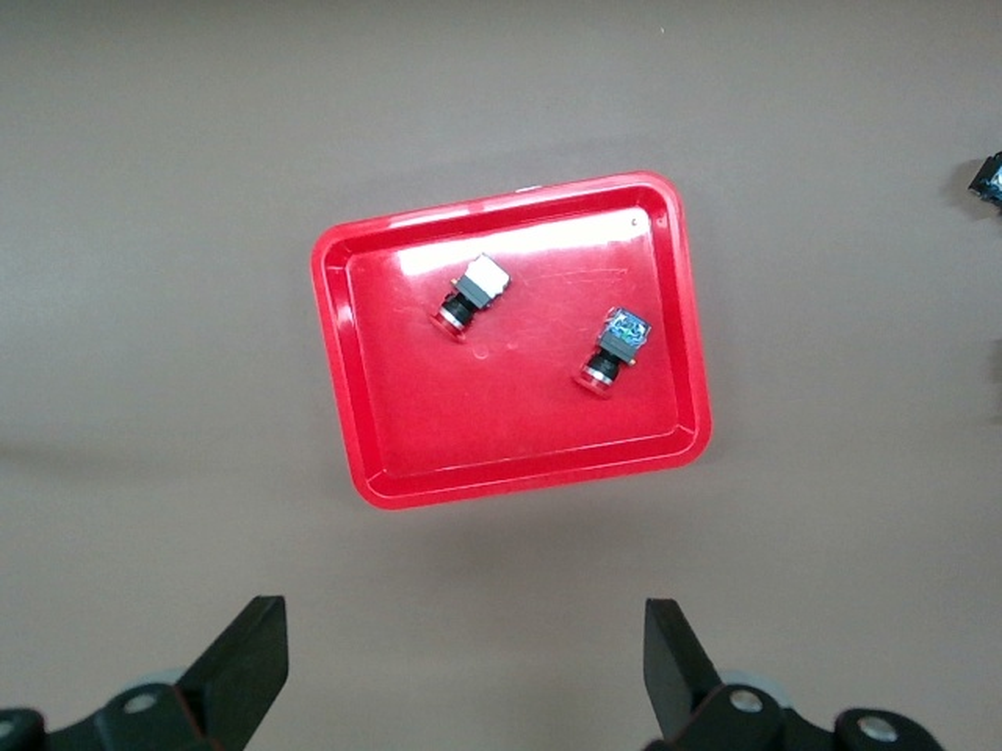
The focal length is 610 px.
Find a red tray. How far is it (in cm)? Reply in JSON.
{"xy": [481, 415], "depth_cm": 57.6}
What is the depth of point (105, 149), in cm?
56.2
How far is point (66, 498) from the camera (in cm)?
60.2
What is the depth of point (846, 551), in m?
0.580
